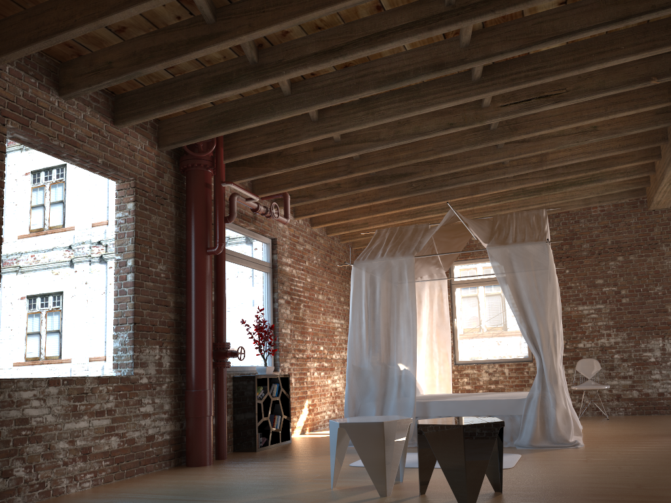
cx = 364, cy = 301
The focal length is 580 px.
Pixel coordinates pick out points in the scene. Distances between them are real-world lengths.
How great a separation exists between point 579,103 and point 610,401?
4.87 m

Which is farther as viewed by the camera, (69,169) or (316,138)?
(69,169)

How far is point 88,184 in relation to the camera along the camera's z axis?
64.0 ft

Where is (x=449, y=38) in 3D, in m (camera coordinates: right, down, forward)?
(0.69, -2.16, 4.76)

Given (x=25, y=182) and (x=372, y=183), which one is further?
(x=25, y=182)

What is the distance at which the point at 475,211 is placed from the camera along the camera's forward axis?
930 centimetres

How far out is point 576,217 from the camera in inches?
369

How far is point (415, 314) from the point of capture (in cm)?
644

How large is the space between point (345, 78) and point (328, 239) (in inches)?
183

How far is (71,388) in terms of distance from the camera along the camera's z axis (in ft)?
14.7

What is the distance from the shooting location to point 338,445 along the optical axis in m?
4.26

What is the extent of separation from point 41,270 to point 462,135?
59.8ft

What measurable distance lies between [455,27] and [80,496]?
4.39 m

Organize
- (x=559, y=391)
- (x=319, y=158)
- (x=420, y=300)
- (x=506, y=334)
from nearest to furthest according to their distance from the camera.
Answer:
1. (x=559, y=391)
2. (x=319, y=158)
3. (x=420, y=300)
4. (x=506, y=334)

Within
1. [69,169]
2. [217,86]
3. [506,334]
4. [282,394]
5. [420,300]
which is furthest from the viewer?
[69,169]

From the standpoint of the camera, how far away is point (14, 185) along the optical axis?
819 inches

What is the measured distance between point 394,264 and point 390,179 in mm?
1337

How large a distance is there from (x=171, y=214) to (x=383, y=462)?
11.3 ft

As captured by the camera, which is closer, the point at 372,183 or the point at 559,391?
the point at 559,391

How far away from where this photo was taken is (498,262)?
6222 millimetres

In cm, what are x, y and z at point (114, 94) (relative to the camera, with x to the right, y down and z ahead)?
(-224, -184, 515)

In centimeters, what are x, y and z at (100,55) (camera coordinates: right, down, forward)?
(-205, -190, 447)

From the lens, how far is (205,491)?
4252mm
